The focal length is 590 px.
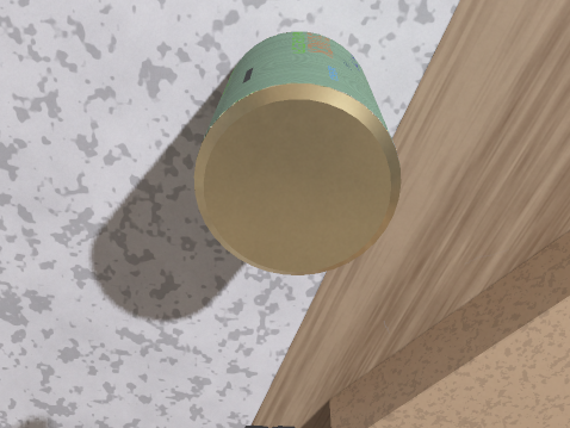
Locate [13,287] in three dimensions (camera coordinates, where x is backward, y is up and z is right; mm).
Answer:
(-360, -46, -170)

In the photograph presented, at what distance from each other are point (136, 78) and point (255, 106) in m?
0.130

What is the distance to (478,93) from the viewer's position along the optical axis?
30.2cm

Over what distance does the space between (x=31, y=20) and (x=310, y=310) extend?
22.1 cm

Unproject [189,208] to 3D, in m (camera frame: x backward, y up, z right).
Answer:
(-0.333, 0.003, -0.055)

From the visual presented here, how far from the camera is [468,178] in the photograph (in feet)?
1.056

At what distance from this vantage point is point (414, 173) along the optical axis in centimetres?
32.1

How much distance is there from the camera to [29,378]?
1.288ft

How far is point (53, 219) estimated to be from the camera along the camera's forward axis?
0.338 m

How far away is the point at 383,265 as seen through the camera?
34.7cm

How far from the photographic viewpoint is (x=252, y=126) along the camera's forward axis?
198 millimetres

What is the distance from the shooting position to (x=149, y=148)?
0.318 meters
